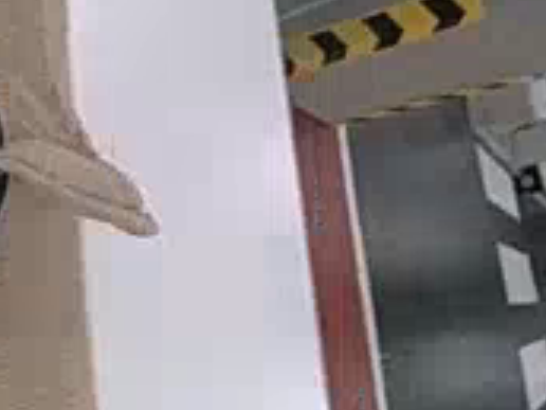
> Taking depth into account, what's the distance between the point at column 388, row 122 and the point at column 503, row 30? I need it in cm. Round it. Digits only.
186
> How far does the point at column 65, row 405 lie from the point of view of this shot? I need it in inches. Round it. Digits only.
11
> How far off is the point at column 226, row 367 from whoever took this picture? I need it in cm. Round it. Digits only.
39
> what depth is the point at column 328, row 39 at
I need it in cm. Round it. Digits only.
224
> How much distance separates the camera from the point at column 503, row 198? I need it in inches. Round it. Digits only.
291
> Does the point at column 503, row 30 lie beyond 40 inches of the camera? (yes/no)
Yes.
